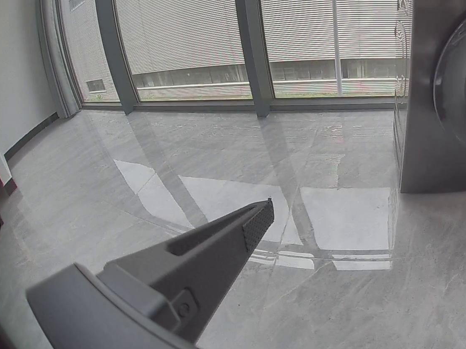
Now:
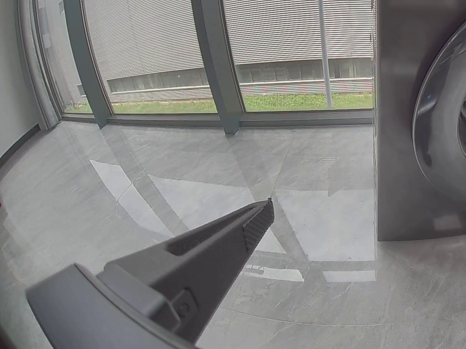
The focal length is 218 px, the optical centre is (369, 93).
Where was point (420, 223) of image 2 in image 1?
[436, 175]
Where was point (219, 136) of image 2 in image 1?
[251, 119]
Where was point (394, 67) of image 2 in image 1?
[421, 45]
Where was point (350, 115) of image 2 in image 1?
[370, 101]
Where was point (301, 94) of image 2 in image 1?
[327, 82]
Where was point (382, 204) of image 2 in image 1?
[407, 154]
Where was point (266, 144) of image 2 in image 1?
[297, 124]
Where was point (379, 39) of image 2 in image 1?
[412, 27]
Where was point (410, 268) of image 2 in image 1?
[427, 215]
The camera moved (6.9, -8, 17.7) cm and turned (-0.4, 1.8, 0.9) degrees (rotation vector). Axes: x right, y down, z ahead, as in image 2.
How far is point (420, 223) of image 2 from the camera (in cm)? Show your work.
Match in image 1: (436, 175)
Lens distortion: too large to triangulate
Depth ≈ 52.7 cm
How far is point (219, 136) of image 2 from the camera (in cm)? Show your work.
Match in image 1: (251, 119)
Lens distortion: too large to triangulate
Depth ≈ 107.3 cm
